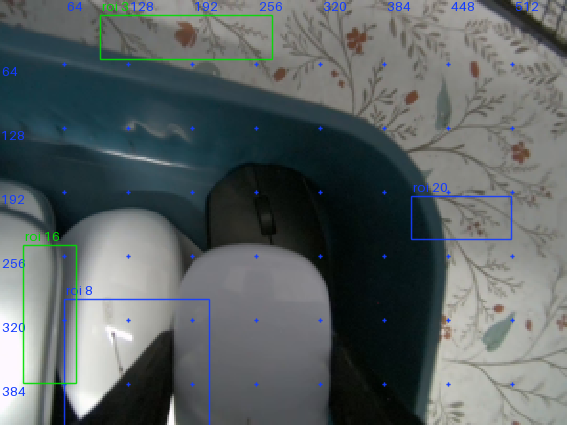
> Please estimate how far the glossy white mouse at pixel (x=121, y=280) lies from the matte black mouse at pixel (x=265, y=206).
68 mm.
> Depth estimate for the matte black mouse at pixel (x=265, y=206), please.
112 mm.
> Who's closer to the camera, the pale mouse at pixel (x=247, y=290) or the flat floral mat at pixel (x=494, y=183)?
The pale mouse.
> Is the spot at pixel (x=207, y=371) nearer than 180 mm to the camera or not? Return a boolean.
True
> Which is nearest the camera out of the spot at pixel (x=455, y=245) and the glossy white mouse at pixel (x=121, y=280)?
The glossy white mouse at pixel (x=121, y=280).
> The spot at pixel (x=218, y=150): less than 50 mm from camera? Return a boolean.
False
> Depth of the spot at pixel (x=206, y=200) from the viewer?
114 mm.
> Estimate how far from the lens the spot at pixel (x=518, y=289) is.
200 mm.
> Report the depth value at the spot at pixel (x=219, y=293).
82 mm.
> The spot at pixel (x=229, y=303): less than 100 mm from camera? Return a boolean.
True
